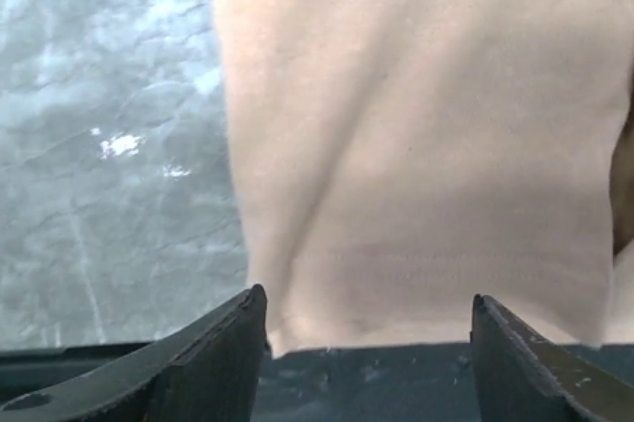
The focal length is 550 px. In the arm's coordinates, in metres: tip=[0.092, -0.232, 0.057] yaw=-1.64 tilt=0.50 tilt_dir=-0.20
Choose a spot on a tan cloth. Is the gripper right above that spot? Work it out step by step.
Tan cloth: at (429, 51)
Spot straight below the gripper: (364, 238)
Offset right in the image ≈ 0.021 m
Offset up in the image ≈ 0.063 m
Image right, in the arm's axes = (cos(yaw), sin(yaw)) = (cos(-1.64), sin(-1.64)) = (-0.069, -0.998)
Image up, in the arm's axes = (-sin(yaw), cos(yaw)) = (0.998, -0.069)
Move = offset right × image right + offset up × image up = 0.021 × (-0.069, -0.998) + 0.063 × (0.998, -0.069) = (0.061, -0.025) m
Goal = tip + move = (0.092, -0.232) + (0.061, -0.025) = (0.153, -0.257) m
Distance to move = √(0.061² + (-0.025)²) = 0.066 m
Lined up (within 0.02 m)? 0.066 ≥ 0.02, so no
